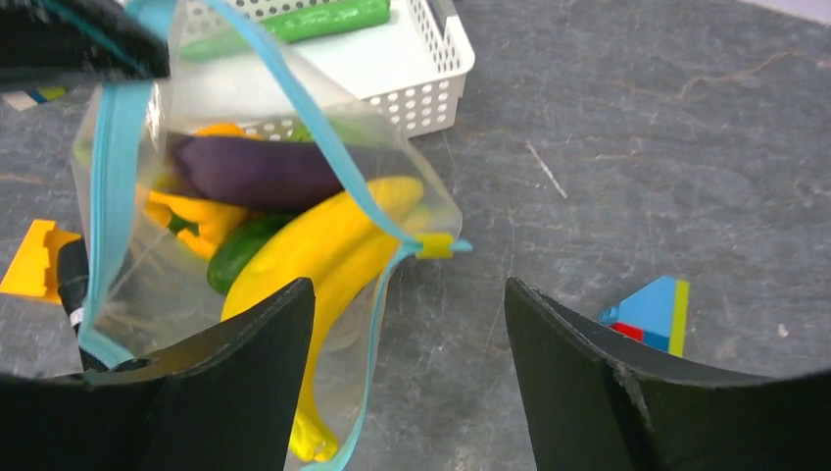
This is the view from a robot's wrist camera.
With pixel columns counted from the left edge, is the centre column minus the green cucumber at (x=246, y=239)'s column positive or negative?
positive

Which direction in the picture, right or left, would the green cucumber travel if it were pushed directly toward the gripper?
right

